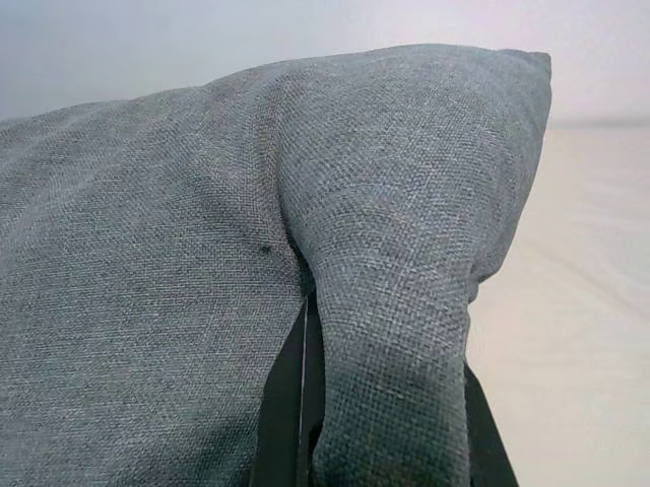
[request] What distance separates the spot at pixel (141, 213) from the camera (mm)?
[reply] 126 mm
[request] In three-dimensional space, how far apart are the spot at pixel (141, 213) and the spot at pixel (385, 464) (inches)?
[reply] 4.0 in
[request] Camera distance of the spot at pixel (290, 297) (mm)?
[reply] 111 mm
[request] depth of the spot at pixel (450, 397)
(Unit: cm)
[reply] 6.2 cm
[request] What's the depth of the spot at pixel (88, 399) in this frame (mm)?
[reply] 100 mm
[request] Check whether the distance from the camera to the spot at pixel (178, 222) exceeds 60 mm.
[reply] Yes
